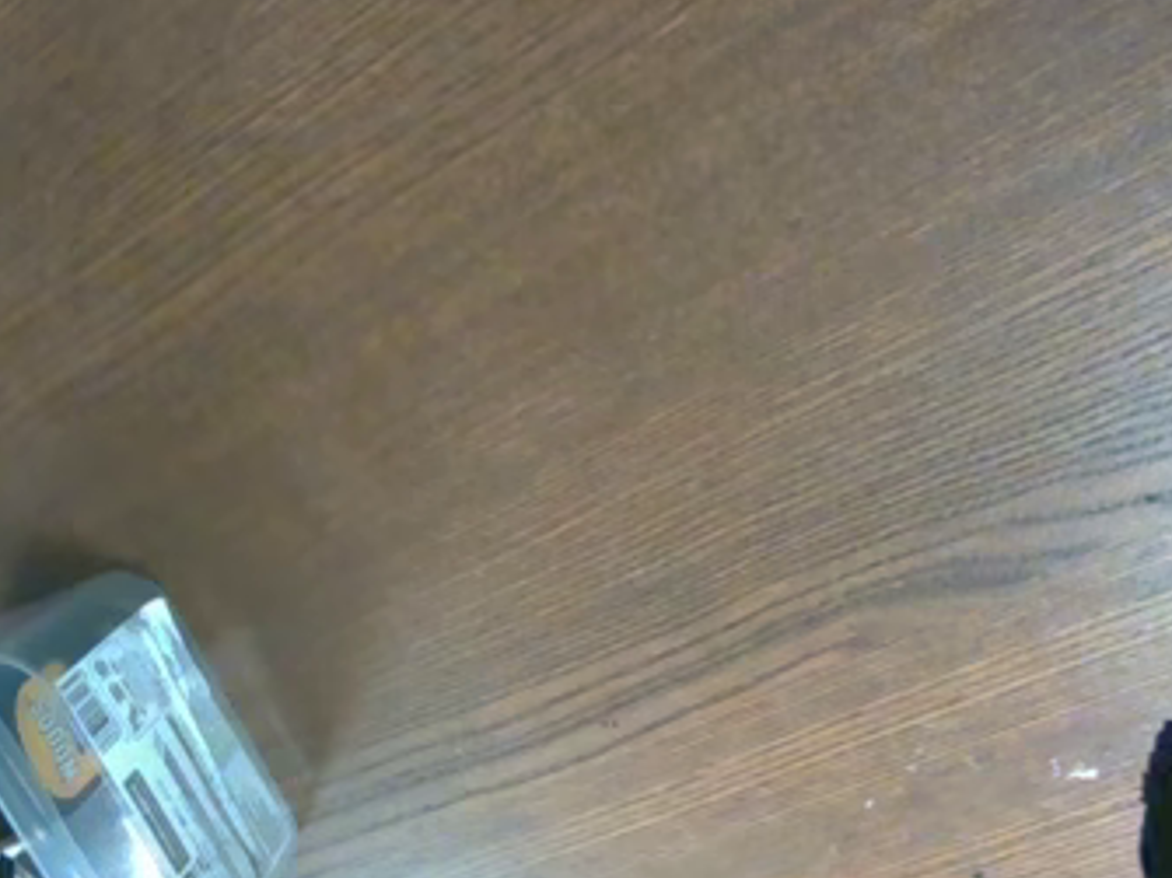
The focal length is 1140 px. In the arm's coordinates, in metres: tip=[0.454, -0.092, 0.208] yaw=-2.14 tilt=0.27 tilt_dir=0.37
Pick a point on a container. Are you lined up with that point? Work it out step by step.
Container: at (68, 690)
Going straight down, the gripper lands at: (699, 317)
Offset right in the picture ≈ -0.152 m
Offset up in the picture ≈ -0.093 m
Picture right, in the arm's axes = (cos(yaw), sin(yaw)) = (cos(-2.14), sin(-2.14)) = (-0.539, -0.842)
Picture up, in the arm's axes = (-sin(yaw), cos(yaw)) = (0.842, -0.539)
Move = offset right · picture right + offset up · picture up = -0.152 · (-0.539, -0.842) + (-0.093) · (0.842, -0.539) = (0.004, 0.178) m
New position = tip + move = (0.454, -0.092) + (0.004, 0.178) = (0.458, 0.086) m
Length of the move = √(0.004² + 0.178²) = 0.178 m
Lined up (within 0.02 m)? 0.178 ≥ 0.02, so no
